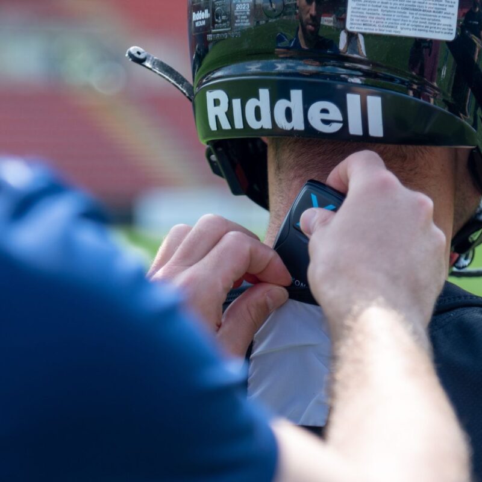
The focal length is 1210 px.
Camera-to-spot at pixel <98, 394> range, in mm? Roughly 543 mm from the viewpoint.
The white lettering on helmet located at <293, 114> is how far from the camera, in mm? 810 mm.
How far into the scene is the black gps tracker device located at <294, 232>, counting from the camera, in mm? Somewhere near 780 mm.
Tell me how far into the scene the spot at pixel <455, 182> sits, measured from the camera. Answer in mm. Depth: 858 mm.
